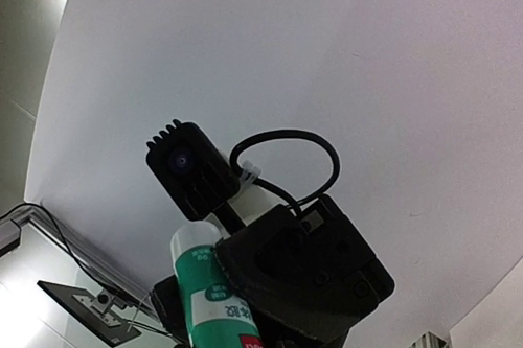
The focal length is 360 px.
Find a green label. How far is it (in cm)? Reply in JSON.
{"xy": [225, 337], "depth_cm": 8.9}
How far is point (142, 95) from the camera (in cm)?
60.5
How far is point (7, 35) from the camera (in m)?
1.145
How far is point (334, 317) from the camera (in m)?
0.131
